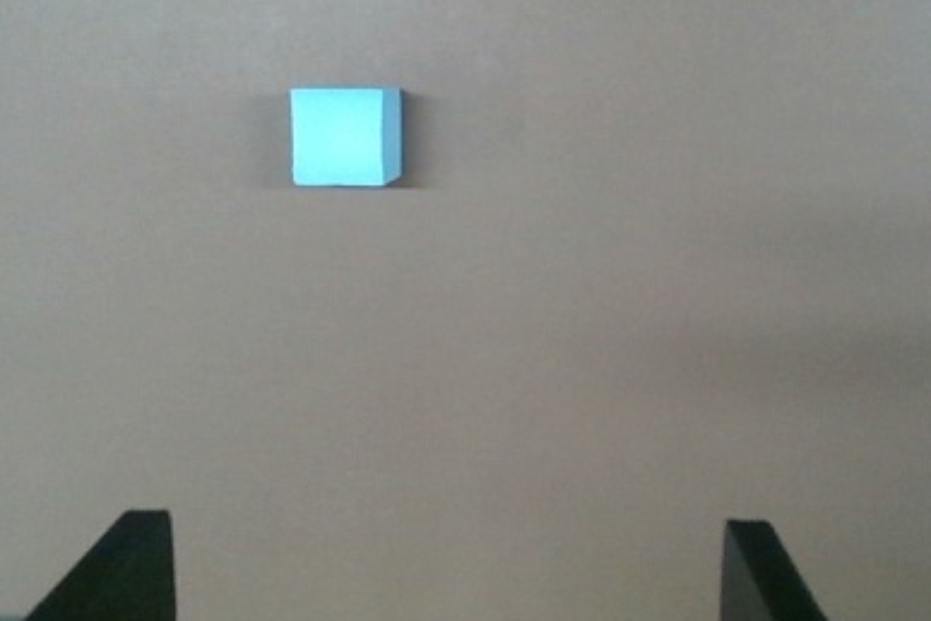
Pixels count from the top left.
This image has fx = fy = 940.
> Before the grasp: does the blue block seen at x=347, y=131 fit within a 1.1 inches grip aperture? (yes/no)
no
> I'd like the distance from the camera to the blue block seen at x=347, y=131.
Maybe 22.9 inches.
